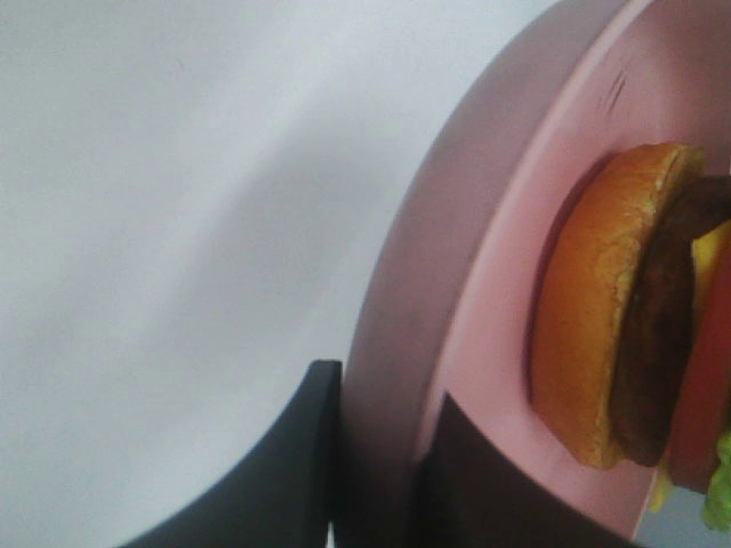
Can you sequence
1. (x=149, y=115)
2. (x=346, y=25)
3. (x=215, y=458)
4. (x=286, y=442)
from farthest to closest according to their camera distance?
(x=346, y=25) > (x=215, y=458) > (x=149, y=115) > (x=286, y=442)

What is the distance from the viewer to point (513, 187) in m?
0.076

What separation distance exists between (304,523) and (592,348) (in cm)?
9.8

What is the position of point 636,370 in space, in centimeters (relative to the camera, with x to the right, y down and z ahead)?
(6.3, 2.8, 13.4)

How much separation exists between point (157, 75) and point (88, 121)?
3.8 centimetres

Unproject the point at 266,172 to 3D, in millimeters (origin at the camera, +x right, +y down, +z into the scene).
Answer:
(-52, -42, 304)

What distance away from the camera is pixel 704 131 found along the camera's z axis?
0.554 ft

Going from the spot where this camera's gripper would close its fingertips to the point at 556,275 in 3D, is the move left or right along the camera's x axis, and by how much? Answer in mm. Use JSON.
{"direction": "right", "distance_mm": 50}

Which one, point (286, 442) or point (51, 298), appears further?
point (51, 298)

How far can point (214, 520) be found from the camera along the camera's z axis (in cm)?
6.4

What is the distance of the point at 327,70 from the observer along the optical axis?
0.332 m

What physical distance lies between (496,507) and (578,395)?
0.086 metres

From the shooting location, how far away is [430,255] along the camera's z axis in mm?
82

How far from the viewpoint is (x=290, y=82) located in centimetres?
31.3

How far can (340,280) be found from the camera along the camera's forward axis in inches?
13.84

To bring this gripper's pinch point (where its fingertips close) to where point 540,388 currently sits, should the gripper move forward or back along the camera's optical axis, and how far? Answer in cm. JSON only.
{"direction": "forward", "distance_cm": 3.3}

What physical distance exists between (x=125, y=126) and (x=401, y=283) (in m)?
0.205

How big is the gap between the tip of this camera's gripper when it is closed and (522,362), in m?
0.054

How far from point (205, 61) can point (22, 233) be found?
0.113 meters

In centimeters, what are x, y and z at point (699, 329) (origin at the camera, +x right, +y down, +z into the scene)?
(7.4, 1.7, 12.7)

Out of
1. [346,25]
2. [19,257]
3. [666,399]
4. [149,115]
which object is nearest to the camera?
[666,399]

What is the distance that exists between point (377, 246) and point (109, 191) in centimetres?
17.6

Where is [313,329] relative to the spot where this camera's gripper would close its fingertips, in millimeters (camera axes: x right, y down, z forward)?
(-31, 15, 216)

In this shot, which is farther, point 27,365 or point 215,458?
point 215,458

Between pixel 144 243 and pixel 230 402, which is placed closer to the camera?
pixel 144 243

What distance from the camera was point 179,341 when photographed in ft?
0.895

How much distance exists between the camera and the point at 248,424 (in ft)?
1.003
